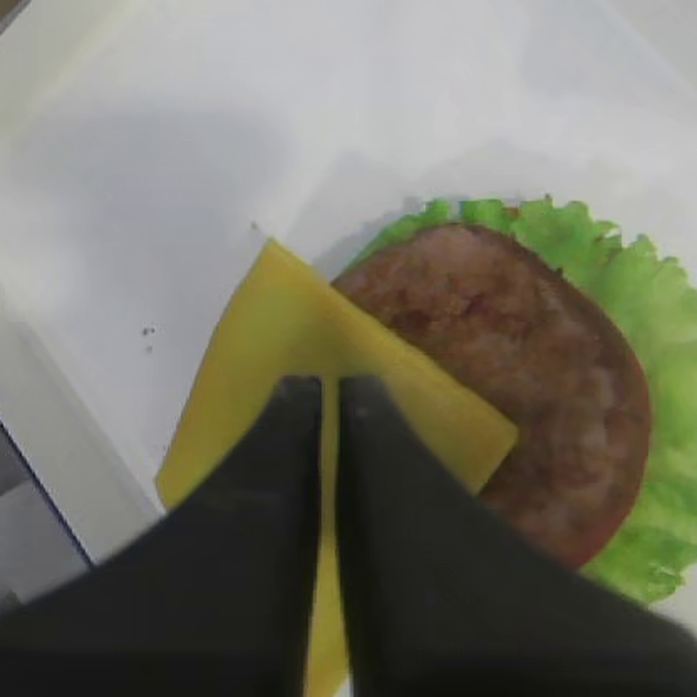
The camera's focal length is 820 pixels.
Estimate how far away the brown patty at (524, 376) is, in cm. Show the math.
Actual size ≈ 8.2 cm
Edges: (424, 232), (622, 517)
Apparent size = √((622 - 424)² + (517 - 232)²) = 347 px
Distance = focal length · actual size / apparent size = 820 · 8.2 / 347 = 19.4 cm
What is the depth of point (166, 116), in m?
0.278
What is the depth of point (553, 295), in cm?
19.7
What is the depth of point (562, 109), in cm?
23.9
